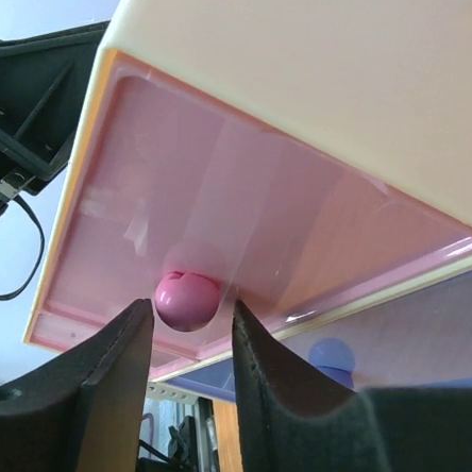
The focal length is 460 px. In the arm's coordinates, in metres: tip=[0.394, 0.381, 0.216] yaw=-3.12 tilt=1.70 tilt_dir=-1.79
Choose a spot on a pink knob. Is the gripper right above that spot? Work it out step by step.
Pink knob: pixel (186, 295)
Where the gripper would land: (187, 309)
Error right in the picture: about 0.011 m
Error up in the picture: about -0.006 m (as if seen from straight overhead; perspective puts the point's pixel above the landing spot)
Picture right, in the arm's axes = (cos(yaw), sin(yaw)) = (cos(-3.12), sin(-3.12)) = (-1.000, -0.022)
Picture up, in the arm's axes = (-sin(yaw), cos(yaw)) = (0.022, -1.000)
Move = error right * picture right + error up * picture up = 0.011 * (-1.000, -0.022) + (-0.006) * (0.022, -1.000) = (-0.011, 0.006) m
New position = tip + move = (0.394, 0.381) + (-0.011, 0.006) = (0.383, 0.387) m
Distance to move = sqrt((-0.011)^2 + 0.006^2) = 0.013 m
Lined up (within 0.02 m)? 0.013 < 0.02, so yes
